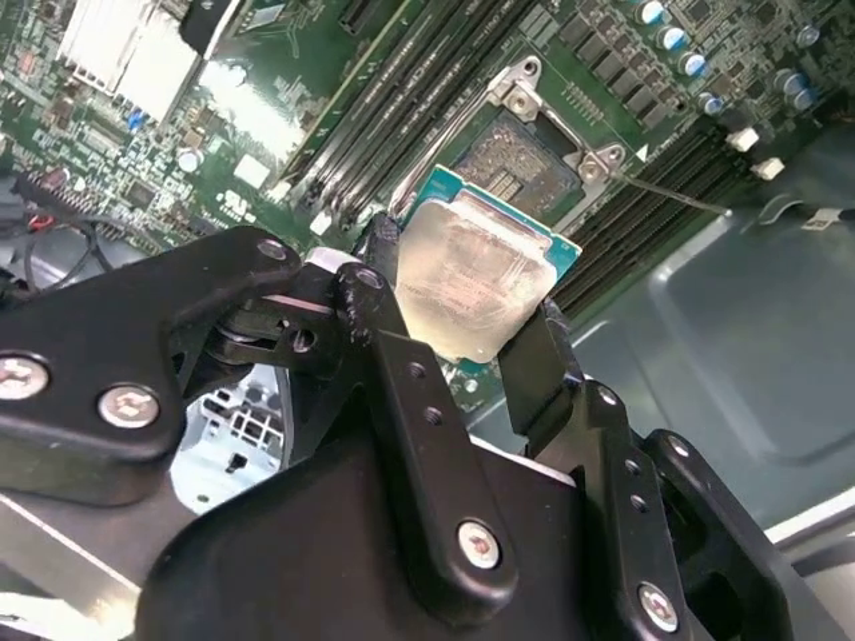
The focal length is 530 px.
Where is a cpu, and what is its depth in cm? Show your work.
Location: (470, 267)
Endpoints: (401, 235), (532, 314)
Apparent size = √((532 − 401)² + (314 − 235)²) = 153 px
True size ≈ 4.2 cm
Distance from the camera = focal length × true size ÷ apparent size = 530 × 4.2 ÷ 153 = 14.5 cm
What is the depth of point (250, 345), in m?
0.10
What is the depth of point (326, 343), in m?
0.11
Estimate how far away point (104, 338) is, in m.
0.07
